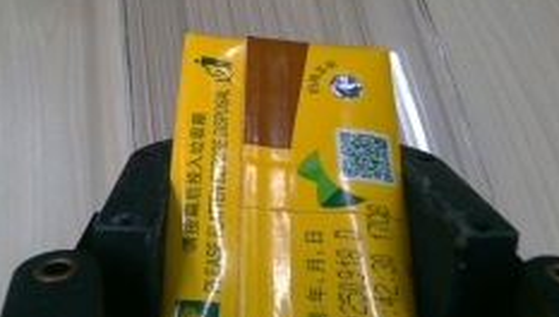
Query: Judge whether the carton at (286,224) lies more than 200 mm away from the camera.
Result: No.
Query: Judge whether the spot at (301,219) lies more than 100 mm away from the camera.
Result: No.
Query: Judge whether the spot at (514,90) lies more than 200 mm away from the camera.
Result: Yes.
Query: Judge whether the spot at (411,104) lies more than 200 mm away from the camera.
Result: Yes.
